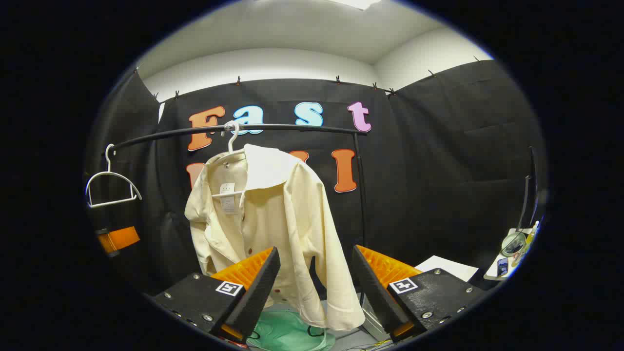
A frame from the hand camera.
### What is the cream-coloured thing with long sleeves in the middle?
A shirt or jacket

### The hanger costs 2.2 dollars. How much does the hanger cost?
2.2 dollars

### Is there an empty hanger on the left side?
Yes, a white one

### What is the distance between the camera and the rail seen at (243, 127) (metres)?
approx. 0.346 m

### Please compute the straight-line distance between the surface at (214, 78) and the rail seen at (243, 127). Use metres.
approx. 1.140 m

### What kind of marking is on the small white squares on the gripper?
A black-and-white square code pattern

